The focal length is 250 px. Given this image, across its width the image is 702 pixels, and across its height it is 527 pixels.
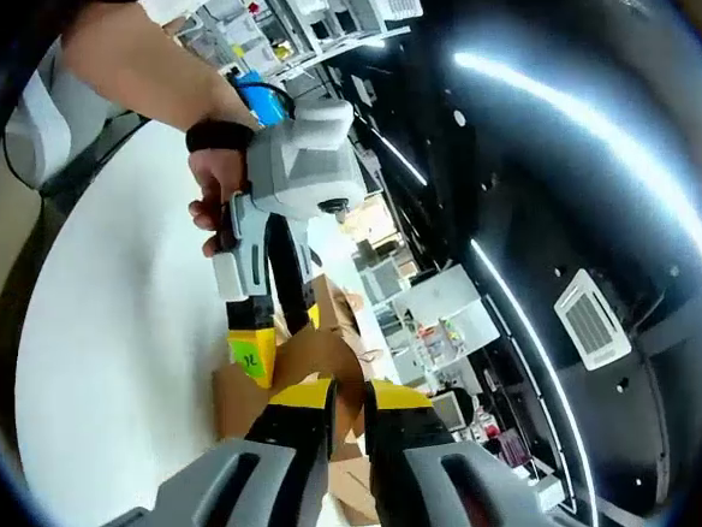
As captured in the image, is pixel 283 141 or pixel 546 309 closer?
pixel 283 141

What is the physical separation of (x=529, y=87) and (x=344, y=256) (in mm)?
1963

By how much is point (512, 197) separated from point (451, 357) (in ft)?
8.411

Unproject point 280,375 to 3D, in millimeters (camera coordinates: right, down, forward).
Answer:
(-49, 79, 160)

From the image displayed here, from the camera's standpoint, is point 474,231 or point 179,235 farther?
point 474,231

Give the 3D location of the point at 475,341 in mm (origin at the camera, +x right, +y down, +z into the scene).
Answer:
(2068, 1294, 3719)

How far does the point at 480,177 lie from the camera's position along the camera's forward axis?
3.057m

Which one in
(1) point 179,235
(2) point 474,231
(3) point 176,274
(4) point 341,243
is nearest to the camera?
(3) point 176,274

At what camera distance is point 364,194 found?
0.177 meters

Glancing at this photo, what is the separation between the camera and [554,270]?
87.93 inches

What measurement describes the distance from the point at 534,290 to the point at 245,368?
3711 mm

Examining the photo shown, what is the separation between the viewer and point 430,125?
11.497ft

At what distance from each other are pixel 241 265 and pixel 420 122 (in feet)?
14.732

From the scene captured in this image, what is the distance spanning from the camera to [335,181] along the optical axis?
0.482 ft

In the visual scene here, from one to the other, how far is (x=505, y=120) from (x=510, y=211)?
118.8 centimetres

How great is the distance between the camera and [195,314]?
0.211 meters

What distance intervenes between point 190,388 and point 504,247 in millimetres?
3920

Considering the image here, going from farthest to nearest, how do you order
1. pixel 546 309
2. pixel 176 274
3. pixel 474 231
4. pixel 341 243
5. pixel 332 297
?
1. pixel 474 231
2. pixel 546 309
3. pixel 341 243
4. pixel 332 297
5. pixel 176 274

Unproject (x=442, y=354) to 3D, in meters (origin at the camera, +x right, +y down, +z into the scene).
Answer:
(1.468, 1.453, 3.683)

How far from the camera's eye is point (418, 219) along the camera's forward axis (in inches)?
208.97

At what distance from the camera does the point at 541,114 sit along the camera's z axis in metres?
1.478

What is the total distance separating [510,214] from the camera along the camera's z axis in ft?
9.108

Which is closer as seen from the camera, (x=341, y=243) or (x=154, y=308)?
(x=154, y=308)
